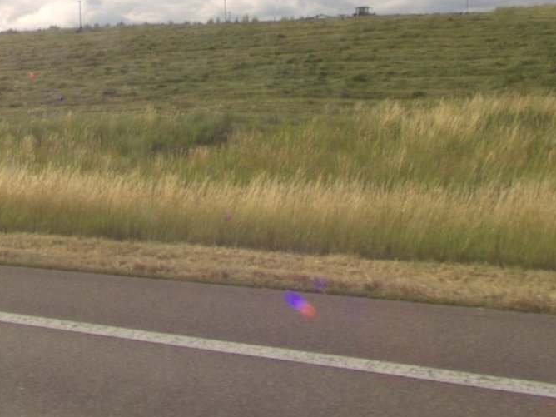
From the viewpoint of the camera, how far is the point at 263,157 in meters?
25.0

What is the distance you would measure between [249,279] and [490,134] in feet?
58.1

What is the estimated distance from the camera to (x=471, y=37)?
58186 millimetres

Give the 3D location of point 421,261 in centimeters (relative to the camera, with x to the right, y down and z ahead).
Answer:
(191, 68, 1196)

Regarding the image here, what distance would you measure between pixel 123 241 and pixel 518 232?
5912mm

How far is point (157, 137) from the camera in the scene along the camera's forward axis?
95.9 feet

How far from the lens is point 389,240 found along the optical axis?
12.5m

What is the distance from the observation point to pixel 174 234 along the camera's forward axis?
13.5 meters

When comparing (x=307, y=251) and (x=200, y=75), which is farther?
(x=200, y=75)

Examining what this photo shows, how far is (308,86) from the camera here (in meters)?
41.9

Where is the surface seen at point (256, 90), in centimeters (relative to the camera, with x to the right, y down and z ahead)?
(-115, -585, 4227)

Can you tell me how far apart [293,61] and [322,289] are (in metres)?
42.5

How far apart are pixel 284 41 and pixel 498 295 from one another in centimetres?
5690

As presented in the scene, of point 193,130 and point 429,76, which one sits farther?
point 429,76

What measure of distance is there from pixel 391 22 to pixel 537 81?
32.7 meters

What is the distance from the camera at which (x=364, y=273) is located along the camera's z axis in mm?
10853

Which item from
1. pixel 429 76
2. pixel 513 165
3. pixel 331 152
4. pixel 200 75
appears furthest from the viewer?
pixel 200 75

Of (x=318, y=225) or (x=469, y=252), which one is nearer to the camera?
(x=469, y=252)

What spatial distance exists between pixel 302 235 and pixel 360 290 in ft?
12.5

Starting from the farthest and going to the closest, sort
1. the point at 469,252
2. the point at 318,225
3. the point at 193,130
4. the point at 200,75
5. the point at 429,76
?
1. the point at 200,75
2. the point at 429,76
3. the point at 193,130
4. the point at 318,225
5. the point at 469,252

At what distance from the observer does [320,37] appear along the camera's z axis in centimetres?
6475

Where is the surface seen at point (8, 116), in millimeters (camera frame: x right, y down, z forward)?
(-13813, -4480, 40317)

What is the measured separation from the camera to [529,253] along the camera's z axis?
11.8 metres
